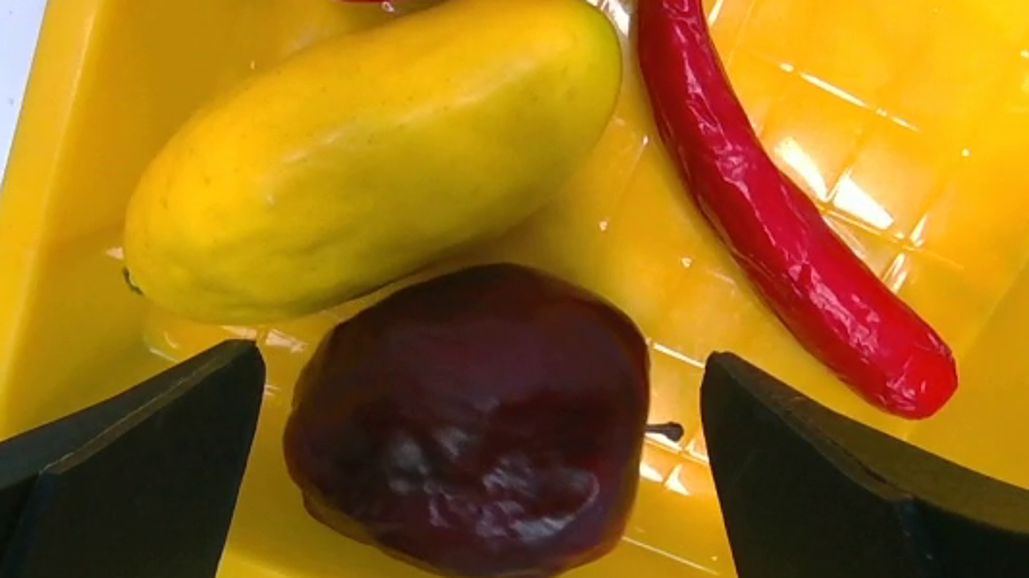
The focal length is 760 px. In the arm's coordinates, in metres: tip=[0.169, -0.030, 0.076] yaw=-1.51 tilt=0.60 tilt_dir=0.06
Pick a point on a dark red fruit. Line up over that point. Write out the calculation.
Dark red fruit: pixel (469, 417)
Spot straight below the gripper: (474, 363)
Error right in the image ≈ -0.001 m
Error up in the image ≈ -0.009 m
Image right, in the arm's axes = (cos(yaw), sin(yaw)) = (cos(-1.51), sin(-1.51)) = (0.061, -0.998)
Image up, in the arm's axes = (-sin(yaw), cos(yaw)) = (0.998, 0.061)
Move = error right · image right + error up · image up = -0.001 · (0.061, -0.998) + (-0.009) · (0.998, 0.061) = (-0.009, 0.000) m
Goal = tip + move = (0.169, -0.030) + (-0.009, 0.000) = (0.160, -0.030) m
Length of the move = √((-0.009)² + 0.000²) = 0.009 m
Lined up already (within 0.02 m)? 0.009 < 0.02, so yes
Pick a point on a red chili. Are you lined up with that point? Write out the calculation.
Red chili: pixel (819, 288)
Spot straight below the gripper: (474, 363)
Error right in the image ≈ 0.083 m
Error up in the image ≈ 0.006 m
Image right, in the arm's axes = (cos(yaw), sin(yaw)) = (cos(-1.51), sin(-1.51)) = (0.061, -0.998)
Image up, in the arm's axes = (-sin(yaw), cos(yaw)) = (0.998, 0.061)
Move = error right · image right + error up · image up = 0.083 · (0.061, -0.998) + 0.006 · (0.998, 0.061) = (0.011, -0.082) m
Goal = tip + move = (0.169, -0.030) + (0.011, -0.082) = (0.180, -0.112) m
Length of the move = √(0.011² + (-0.082)²) = 0.083 m
Lined up (within 0.02 m)? 0.083 ≥ 0.02, so no
